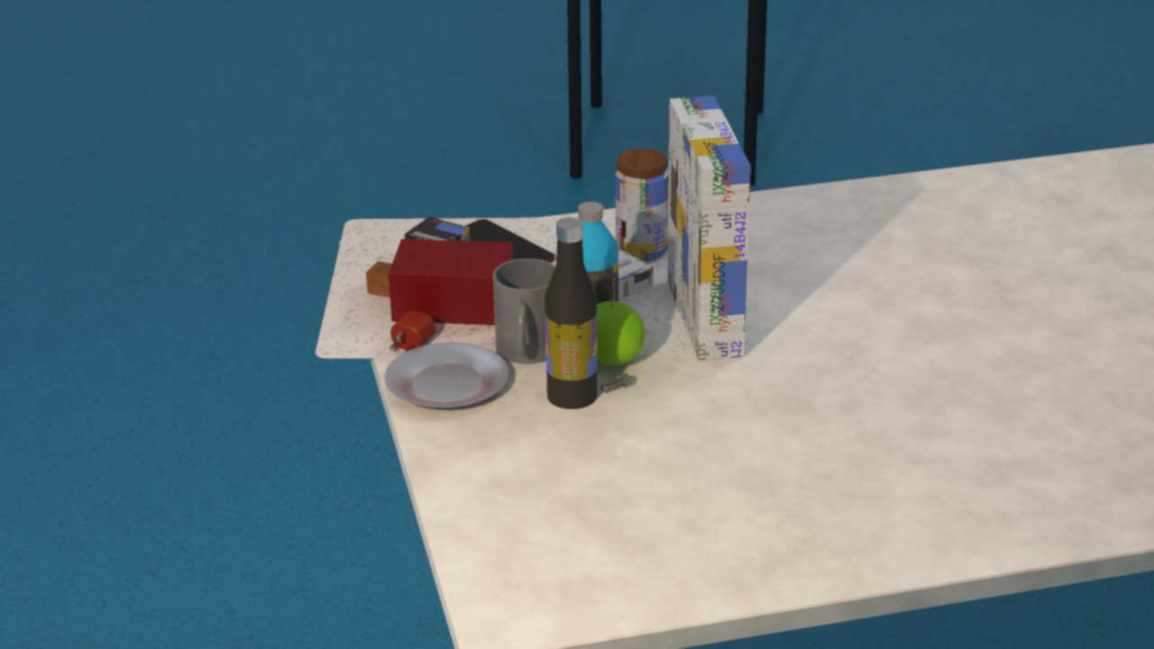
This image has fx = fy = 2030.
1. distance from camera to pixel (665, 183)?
265 cm.
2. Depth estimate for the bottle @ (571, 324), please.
233 cm.
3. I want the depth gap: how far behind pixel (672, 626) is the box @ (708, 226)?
35 cm.
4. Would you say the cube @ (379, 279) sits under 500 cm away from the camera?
Yes.
